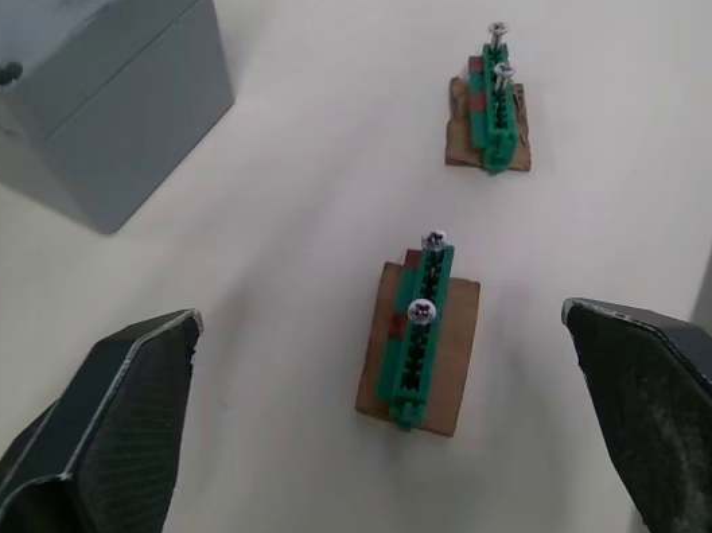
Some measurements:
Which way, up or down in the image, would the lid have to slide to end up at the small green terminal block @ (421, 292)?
down
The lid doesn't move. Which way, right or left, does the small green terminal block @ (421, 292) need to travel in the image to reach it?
left
